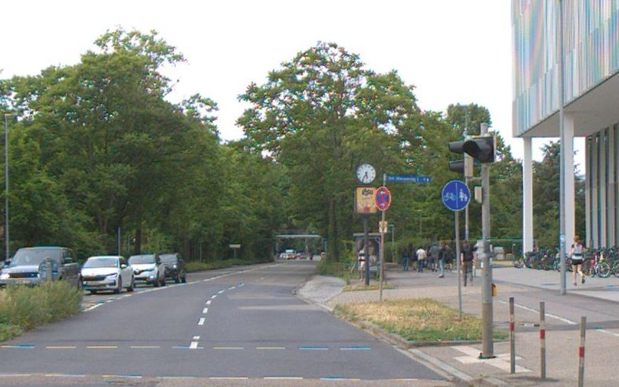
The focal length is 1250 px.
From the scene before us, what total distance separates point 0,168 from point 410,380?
61.6 meters

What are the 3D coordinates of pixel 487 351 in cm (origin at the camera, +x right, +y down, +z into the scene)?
(260, 221, 1821)

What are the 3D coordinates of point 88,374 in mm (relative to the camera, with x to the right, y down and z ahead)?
(-2866, 2249, 16263)

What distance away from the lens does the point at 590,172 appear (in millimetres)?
78038

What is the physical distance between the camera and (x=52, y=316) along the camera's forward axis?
1097 inches

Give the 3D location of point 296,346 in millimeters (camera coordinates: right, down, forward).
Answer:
(-226, 2508, 21536)

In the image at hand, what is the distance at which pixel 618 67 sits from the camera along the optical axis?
50.3m

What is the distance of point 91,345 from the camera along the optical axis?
21.4 m

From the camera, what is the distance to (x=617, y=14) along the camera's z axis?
165 feet

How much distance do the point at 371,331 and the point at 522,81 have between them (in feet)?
175

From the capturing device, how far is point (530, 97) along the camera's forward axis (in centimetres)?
7311

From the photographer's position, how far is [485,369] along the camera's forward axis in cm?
1687

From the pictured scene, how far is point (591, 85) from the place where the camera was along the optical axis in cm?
5603

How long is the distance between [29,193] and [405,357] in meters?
49.6

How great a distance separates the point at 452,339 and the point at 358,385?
21.8 ft

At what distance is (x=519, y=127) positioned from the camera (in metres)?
77.8
